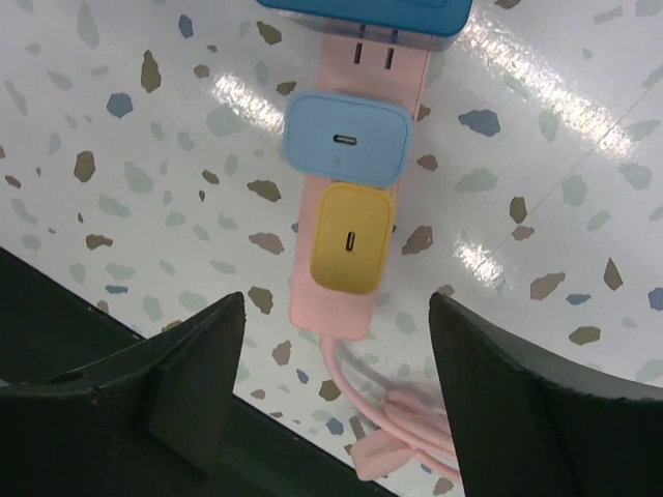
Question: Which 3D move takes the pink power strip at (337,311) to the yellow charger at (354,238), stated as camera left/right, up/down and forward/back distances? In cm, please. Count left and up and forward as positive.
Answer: -0.7, +3.5, -6.4

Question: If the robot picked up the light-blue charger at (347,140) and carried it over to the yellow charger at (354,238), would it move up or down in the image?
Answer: down

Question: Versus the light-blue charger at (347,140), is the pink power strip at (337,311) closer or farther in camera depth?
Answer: farther

